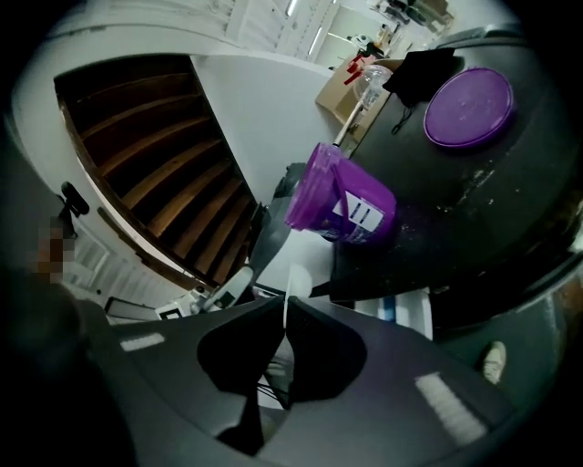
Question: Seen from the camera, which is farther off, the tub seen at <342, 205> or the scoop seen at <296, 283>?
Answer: I'd go with the tub.

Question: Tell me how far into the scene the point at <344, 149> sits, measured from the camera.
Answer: Approximately 1.228 metres.

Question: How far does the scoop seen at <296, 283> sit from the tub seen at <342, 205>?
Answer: Somewhere around 0.123 metres.

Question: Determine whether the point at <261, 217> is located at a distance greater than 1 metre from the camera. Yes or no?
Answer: No.

